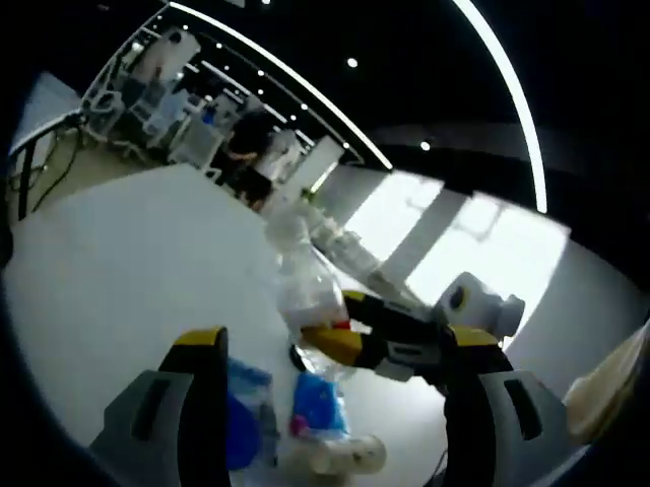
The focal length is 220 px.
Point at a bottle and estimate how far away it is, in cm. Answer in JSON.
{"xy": [308, 291], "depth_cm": 15.8}
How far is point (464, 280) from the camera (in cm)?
16.7
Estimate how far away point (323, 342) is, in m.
0.15
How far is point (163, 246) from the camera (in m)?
0.32
